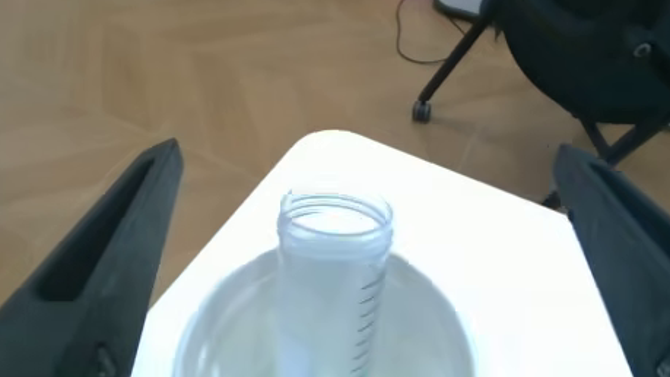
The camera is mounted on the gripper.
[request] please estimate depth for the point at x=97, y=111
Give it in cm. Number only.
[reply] 137.4
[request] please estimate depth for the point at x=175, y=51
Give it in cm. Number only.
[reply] 157.1
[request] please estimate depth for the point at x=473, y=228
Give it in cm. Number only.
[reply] 24.9
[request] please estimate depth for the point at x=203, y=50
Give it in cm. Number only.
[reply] 157.2
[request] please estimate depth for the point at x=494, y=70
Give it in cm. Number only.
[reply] 151.2
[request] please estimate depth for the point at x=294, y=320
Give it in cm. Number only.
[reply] 12.8
